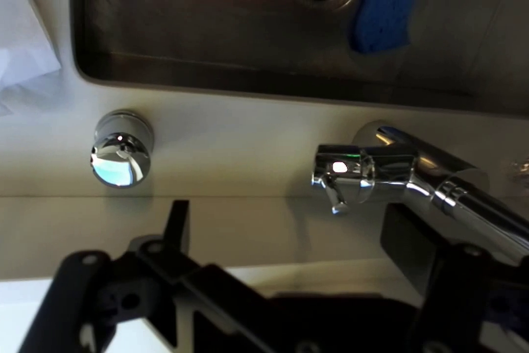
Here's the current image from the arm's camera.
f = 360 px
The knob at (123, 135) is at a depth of 24.7 centimeters.
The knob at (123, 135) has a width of 3.8 centimeters.
